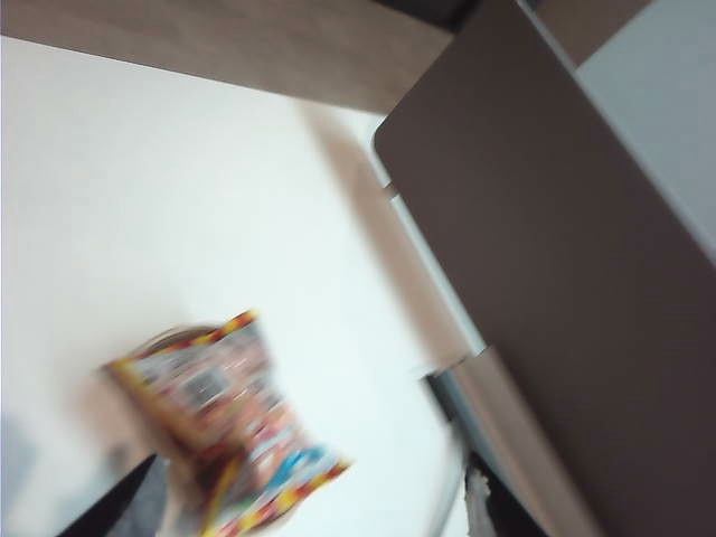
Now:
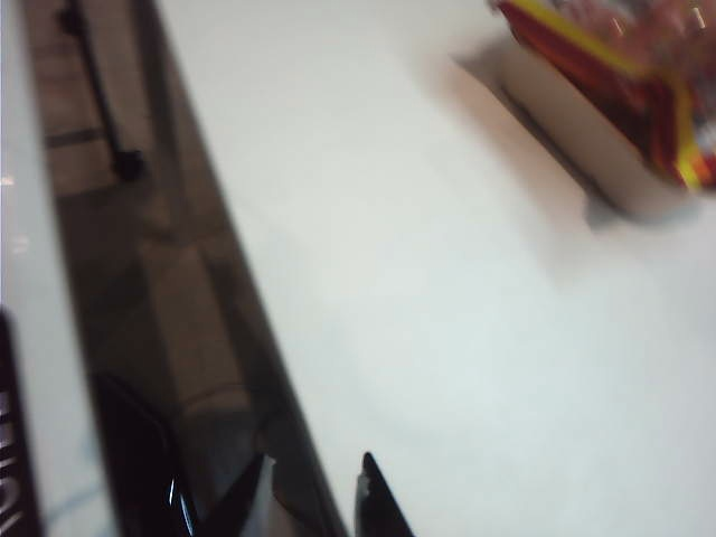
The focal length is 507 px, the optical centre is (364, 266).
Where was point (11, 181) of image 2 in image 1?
out of view
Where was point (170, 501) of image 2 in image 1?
out of view
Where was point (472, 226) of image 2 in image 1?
out of view
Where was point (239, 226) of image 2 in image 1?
out of view
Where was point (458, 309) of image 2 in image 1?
out of view
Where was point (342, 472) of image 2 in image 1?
out of view
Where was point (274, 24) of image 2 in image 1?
out of view
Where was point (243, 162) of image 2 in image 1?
out of view
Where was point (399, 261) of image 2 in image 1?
out of view
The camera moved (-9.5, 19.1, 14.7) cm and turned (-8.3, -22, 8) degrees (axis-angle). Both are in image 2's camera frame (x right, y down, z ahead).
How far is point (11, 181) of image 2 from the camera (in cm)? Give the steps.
In image 1: out of view, so can't triangulate
Estimated depth ~ 25.3 cm
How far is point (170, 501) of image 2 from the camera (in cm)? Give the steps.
In image 1: out of view, so can't triangulate
Estimated depth ~ 81.0 cm
